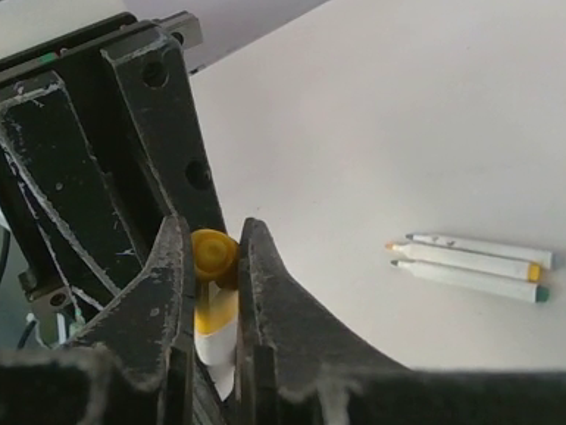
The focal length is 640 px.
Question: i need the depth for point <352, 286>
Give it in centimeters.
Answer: Approximately 51.0 centimeters

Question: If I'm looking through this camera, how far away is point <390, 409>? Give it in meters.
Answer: Approximately 0.035 meters

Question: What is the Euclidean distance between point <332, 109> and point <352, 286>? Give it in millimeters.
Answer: Approximately 191 millimeters

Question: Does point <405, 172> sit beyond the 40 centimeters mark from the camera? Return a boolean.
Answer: True

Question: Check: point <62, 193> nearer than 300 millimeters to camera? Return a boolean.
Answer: True

